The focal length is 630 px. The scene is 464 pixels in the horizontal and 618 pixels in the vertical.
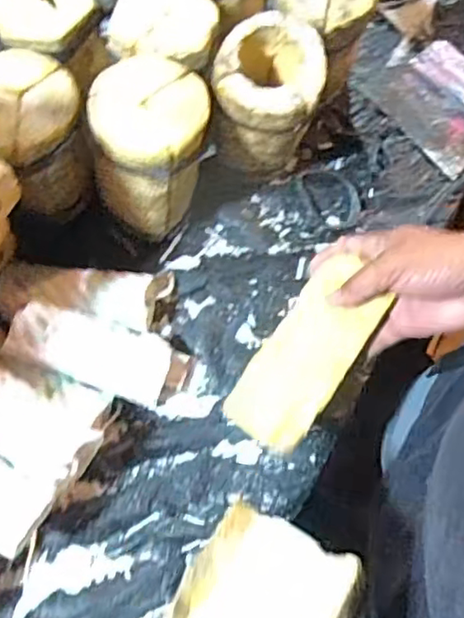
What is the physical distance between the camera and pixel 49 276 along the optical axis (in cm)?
56.1

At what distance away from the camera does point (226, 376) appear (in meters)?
0.582

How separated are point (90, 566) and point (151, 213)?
1.004 feet

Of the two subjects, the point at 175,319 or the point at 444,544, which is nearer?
the point at 444,544

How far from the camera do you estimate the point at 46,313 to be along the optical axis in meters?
0.515

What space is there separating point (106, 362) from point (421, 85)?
0.436m

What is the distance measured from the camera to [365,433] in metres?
0.568

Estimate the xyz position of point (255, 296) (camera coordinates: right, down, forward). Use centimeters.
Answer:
(2.3, -1.2, 60.5)

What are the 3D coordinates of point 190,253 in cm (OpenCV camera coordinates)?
(-4.0, -5.4, 60.9)

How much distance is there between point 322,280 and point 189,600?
0.261 metres

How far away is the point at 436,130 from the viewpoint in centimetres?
65.3

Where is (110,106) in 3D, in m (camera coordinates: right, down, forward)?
(-0.093, -0.155, 0.476)

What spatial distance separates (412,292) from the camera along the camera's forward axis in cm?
46.4

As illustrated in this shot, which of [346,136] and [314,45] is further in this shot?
[346,136]

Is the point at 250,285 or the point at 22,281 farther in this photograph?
the point at 250,285

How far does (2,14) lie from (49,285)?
0.228 meters

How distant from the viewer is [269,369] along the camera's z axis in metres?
0.505

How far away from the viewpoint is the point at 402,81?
2.208 ft

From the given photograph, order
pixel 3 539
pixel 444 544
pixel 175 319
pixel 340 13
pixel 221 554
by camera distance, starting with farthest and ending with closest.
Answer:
1. pixel 175 319
2. pixel 340 13
3. pixel 3 539
4. pixel 221 554
5. pixel 444 544

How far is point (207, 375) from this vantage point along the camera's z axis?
0.581m

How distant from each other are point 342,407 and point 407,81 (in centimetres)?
35.5

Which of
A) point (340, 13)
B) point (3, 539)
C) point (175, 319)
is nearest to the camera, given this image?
point (3, 539)

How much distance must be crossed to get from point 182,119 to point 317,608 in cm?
34.7
